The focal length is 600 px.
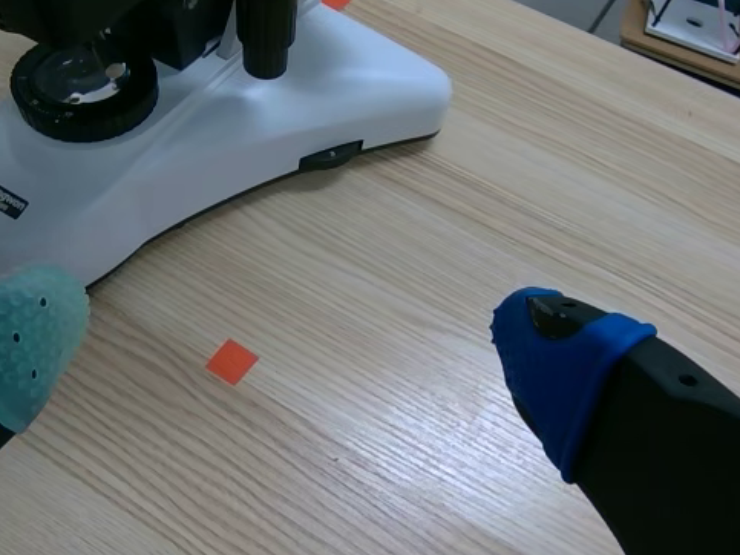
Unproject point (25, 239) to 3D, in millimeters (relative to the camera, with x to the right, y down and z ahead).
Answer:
(-155, -17, 260)

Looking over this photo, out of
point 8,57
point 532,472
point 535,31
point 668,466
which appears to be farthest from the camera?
point 535,31

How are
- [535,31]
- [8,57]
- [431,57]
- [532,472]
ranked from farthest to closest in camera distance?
1. [535,31]
2. [431,57]
3. [8,57]
4. [532,472]

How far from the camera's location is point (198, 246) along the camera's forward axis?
334mm

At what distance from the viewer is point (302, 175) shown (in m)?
0.38

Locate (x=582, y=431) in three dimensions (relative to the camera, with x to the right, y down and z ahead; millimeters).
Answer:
(35, 25, 100)

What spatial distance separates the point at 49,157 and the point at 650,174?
37.6 centimetres

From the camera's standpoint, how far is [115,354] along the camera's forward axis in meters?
0.29

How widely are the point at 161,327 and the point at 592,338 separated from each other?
0.831 feet

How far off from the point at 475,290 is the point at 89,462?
221mm

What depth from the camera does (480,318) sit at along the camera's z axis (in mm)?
341

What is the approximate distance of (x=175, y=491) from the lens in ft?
0.86

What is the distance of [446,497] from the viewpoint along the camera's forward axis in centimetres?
28.3

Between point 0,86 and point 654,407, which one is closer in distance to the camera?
point 654,407

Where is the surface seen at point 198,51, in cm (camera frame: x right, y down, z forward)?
(-8.9, -11.7, 30.6)

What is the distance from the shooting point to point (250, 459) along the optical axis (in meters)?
0.28

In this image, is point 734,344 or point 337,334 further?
point 734,344

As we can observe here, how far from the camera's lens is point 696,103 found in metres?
0.48

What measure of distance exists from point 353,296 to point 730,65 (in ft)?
3.27

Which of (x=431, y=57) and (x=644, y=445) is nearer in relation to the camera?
(x=644, y=445)

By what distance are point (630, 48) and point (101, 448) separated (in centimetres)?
107.4

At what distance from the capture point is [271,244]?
34.4 centimetres

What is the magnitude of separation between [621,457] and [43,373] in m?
0.10
